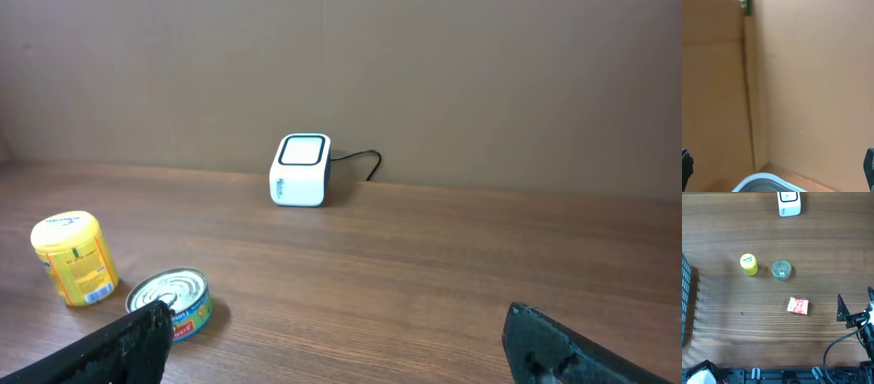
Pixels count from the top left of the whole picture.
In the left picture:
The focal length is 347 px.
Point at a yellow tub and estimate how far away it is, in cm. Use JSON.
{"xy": [75, 259], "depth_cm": 34.2}
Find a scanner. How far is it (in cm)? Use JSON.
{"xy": [301, 168], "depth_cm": 54.8}
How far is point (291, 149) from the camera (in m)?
0.584
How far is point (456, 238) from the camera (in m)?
0.461
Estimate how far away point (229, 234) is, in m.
0.492
